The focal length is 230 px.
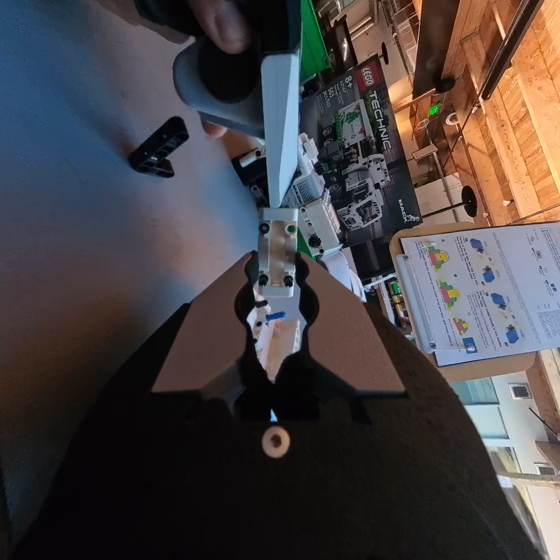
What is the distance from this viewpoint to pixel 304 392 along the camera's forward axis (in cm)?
10.8

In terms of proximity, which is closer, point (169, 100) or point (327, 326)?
point (327, 326)

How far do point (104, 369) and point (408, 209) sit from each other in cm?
60.6

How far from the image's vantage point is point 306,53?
469mm

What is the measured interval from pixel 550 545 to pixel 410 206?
25.979 feet

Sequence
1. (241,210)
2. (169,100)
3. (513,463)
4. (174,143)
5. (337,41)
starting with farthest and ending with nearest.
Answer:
(513,463)
(337,41)
(241,210)
(169,100)
(174,143)

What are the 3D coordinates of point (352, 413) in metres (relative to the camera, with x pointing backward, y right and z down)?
(-0.065, 0.020, 0.037)

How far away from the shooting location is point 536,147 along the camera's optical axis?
398.2 cm

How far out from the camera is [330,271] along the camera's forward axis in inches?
15.46

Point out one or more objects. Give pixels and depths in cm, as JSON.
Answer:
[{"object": "black angled beam", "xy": [157, 151], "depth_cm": 11.7}, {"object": "white sub-assembly", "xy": [276, 242], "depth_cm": 14.5}, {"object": "instruction board", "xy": [484, 288], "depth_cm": 52.1}]

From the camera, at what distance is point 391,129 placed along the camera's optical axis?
49.8cm

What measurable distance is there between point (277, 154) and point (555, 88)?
18.607 ft

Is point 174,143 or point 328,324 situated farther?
point 174,143

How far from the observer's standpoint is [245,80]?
0.107 m

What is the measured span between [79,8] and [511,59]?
598.7 centimetres

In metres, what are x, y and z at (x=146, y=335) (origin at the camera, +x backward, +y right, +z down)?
(-0.109, -0.062, 0.026)

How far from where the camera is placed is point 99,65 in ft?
0.412

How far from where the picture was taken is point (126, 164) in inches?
4.89
